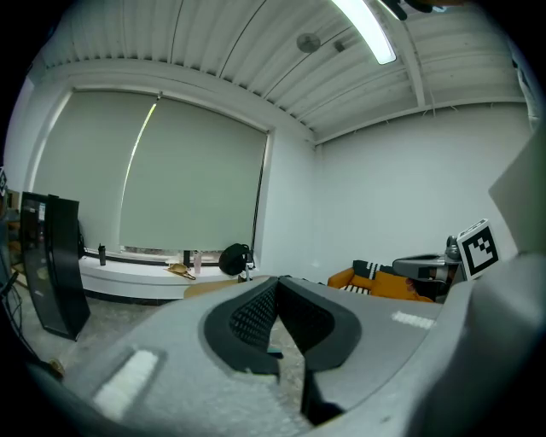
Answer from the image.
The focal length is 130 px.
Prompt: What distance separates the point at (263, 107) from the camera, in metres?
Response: 1.57 m

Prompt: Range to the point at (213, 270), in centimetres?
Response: 145 cm

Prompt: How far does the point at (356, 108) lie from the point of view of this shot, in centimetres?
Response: 140 cm

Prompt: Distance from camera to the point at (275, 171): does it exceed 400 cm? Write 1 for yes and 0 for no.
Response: 0

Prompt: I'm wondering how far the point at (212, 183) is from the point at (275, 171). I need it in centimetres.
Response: 87 cm

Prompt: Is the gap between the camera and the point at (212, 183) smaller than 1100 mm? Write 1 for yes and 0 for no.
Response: 0

